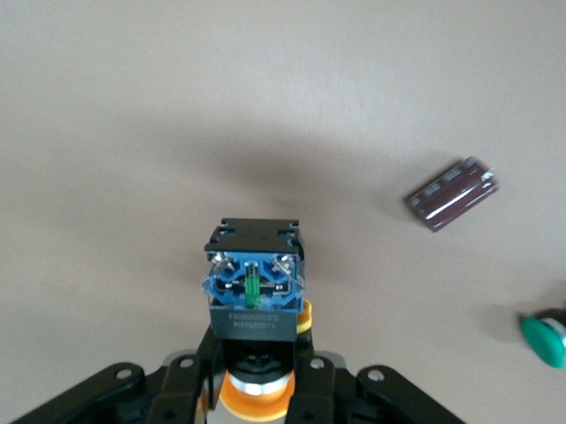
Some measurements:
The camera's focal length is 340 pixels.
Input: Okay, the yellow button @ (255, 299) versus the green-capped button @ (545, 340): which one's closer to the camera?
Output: That's the yellow button.
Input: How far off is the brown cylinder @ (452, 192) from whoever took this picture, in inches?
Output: 9.2 inches or so.
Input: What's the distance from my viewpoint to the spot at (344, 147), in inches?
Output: It's roughly 9.9 inches from the lens.
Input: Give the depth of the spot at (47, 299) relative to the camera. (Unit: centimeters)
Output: I'd estimate 29.4 centimeters.
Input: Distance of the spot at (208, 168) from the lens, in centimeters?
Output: 25.9 centimeters.
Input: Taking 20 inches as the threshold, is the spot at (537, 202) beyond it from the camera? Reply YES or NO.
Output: NO
